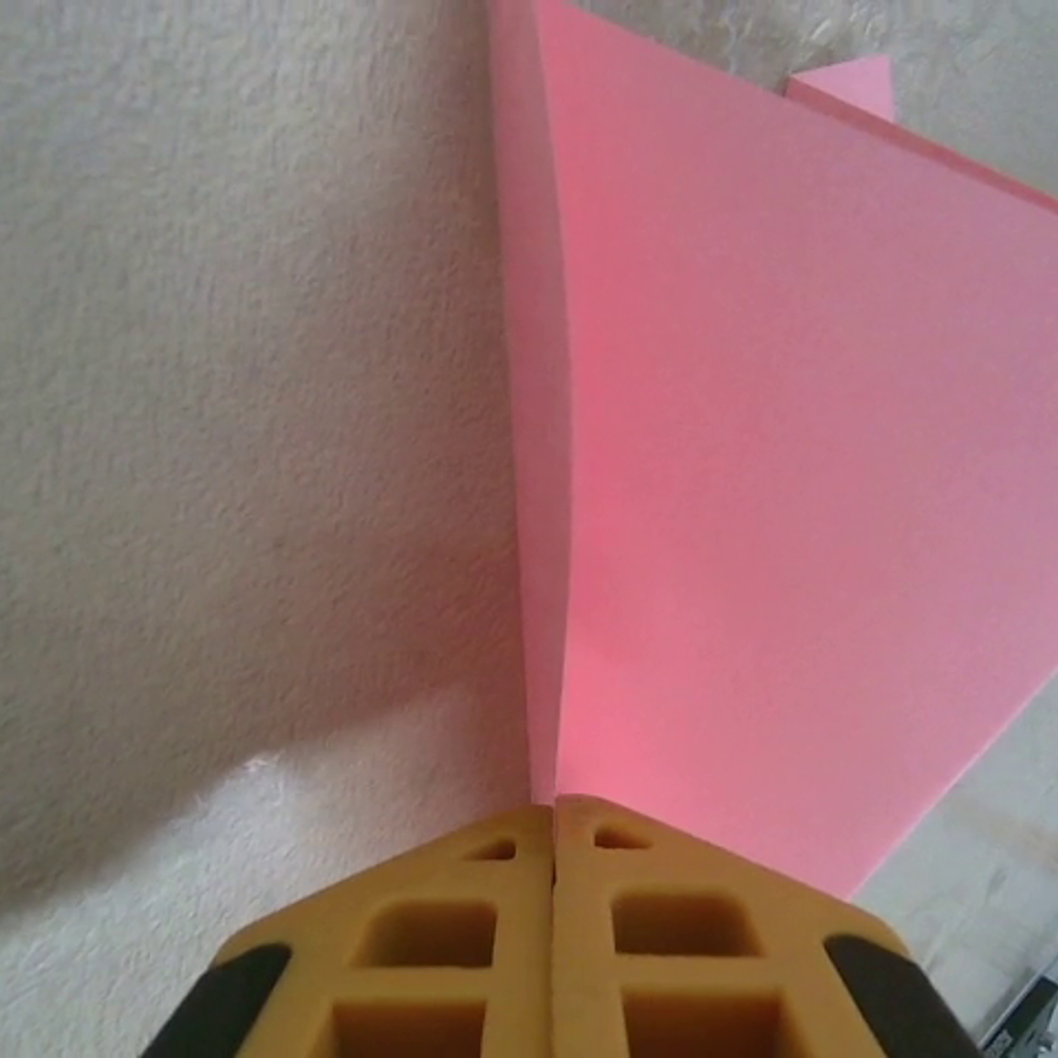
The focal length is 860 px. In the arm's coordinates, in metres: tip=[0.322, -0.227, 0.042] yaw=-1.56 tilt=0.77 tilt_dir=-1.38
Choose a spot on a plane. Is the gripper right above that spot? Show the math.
Plane: pixel (840, 486)
Spot straight below the gripper: (411, 739)
Error right in the picture ≈ 0.064 m
Error up in the picture ≈ 0.026 m
Picture right, in the arm's axes = (cos(yaw), sin(yaw)) = (cos(-1.56), sin(-1.56)) = (0.011, -1.000)
Picture up, in the arm's axes = (-sin(yaw), cos(yaw)) = (1.000, 0.011)
Move = error right · picture right + error up · picture up = 0.064 · (0.011, -1.000) + 0.026 · (1.000, 0.011) = (0.027, -0.064) m
Target = tip + move = (0.322, -0.227) + (0.027, -0.064) = (0.349, -0.291) m
Length of the move = √(0.027² + (-0.064)²) = 0.069 m
Lined up (within 0.02 m)? 0.069 ≥ 0.02, so no
